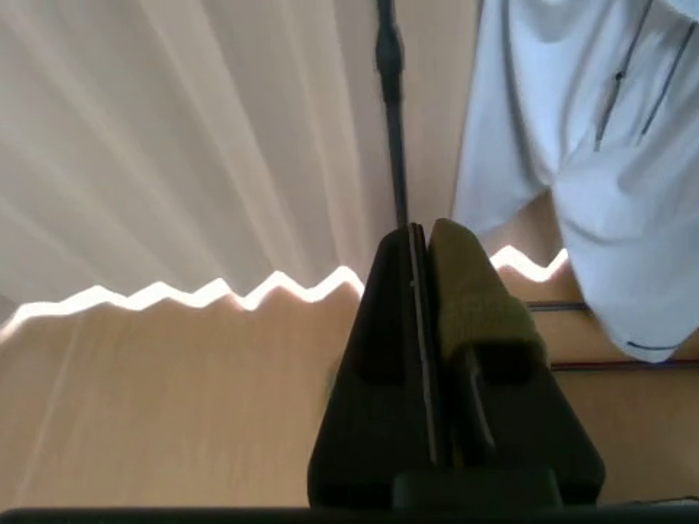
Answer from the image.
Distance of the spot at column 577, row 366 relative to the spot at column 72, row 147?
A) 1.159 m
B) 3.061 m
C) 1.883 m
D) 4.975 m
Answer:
A
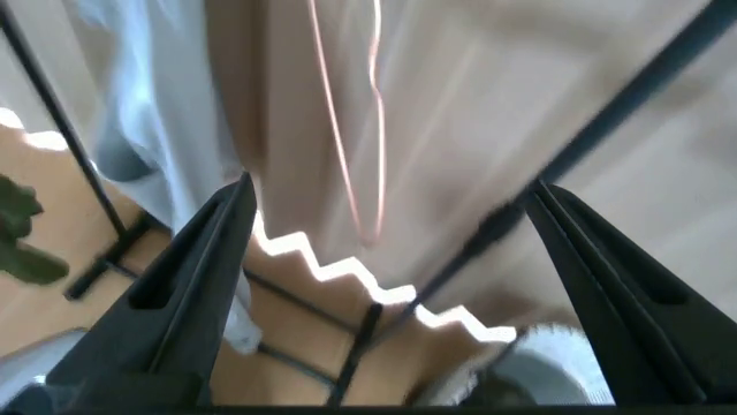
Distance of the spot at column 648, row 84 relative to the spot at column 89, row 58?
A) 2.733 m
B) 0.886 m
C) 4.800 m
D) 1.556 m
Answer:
B
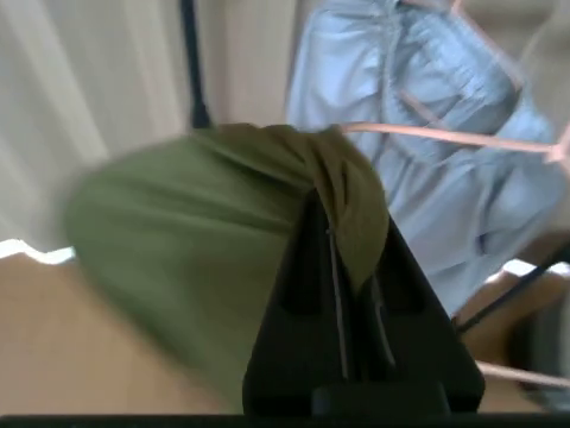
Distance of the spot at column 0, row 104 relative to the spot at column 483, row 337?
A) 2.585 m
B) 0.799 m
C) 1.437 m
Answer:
C
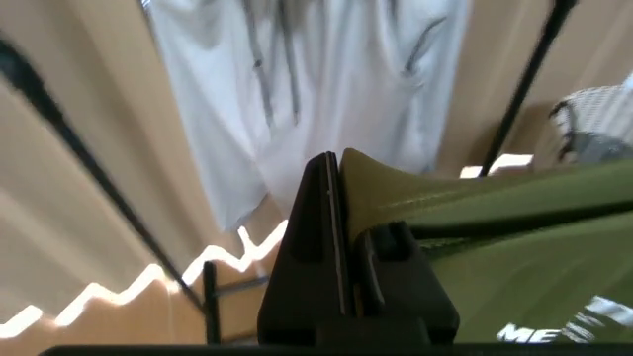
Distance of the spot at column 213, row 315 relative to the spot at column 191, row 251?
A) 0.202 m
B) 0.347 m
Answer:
A
